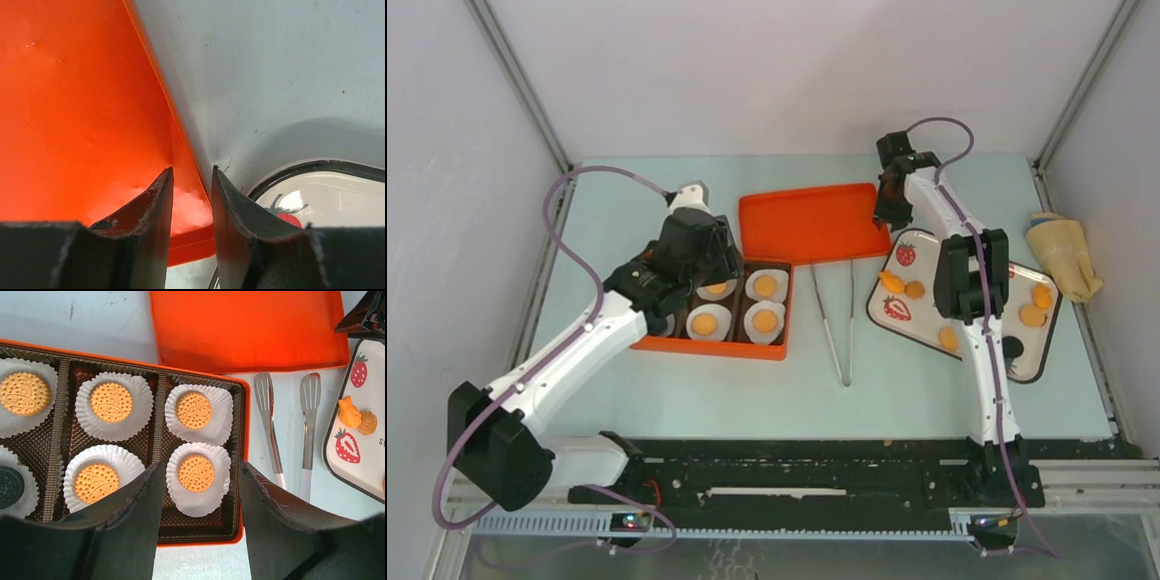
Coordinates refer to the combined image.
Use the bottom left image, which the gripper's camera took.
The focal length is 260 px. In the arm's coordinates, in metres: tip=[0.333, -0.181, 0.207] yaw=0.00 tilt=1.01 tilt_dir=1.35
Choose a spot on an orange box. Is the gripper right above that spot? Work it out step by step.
Orange box: pixel (200, 541)
Where the gripper would land: (154, 464)
Error right in the image: about 0.049 m
Error up in the image: about -0.090 m
Image right, in the arm's axes = (cos(yaw), sin(yaw)) = (cos(0.00), sin(0.00)) = (1.000, 0.000)
Image up, in the arm's axes = (-sin(yaw), cos(yaw)) = (0.000, 1.000)
Move = error right * image right + error up * image up = 0.049 * (1.000, 0.000) + (-0.090) * (0.000, 1.000) = (0.049, -0.090) m
Goal = tip + move = (0.333, -0.181) + (0.049, -0.090) = (0.382, -0.271) m
Distance to move = sqrt(0.049^2 + (-0.090)^2) = 0.102 m
Lined up (within 0.02 m)? 0.102 >= 0.02, so no
